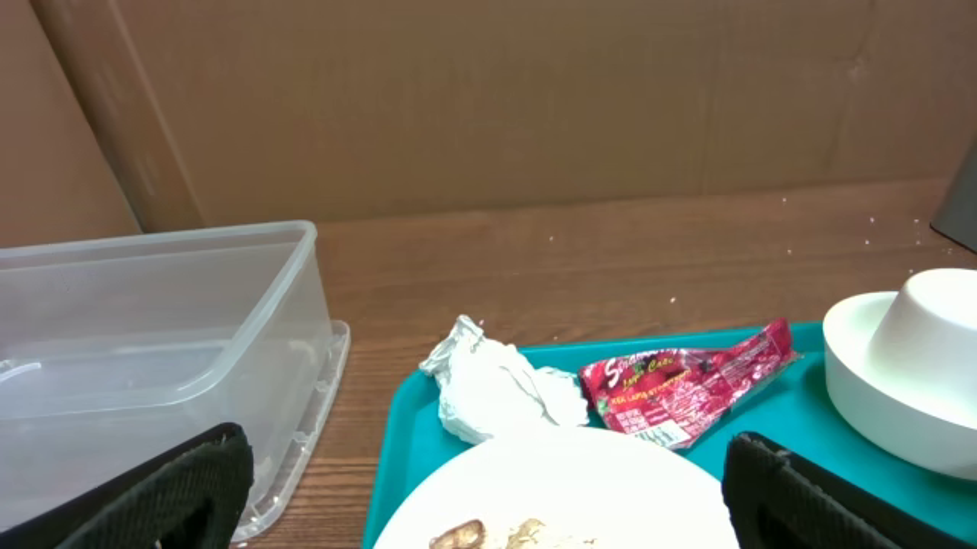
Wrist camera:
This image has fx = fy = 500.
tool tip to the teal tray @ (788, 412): 27.8cm
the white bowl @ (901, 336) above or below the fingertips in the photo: above
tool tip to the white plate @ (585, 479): 18.3cm
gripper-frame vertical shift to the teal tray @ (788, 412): down 13.4cm
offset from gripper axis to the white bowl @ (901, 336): right 21.4cm, down 6.8cm
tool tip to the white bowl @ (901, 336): 26.7cm
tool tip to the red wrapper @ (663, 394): 23.6cm
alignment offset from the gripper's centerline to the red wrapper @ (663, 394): right 10.6cm, down 12.6cm
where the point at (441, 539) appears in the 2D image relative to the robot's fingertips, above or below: below
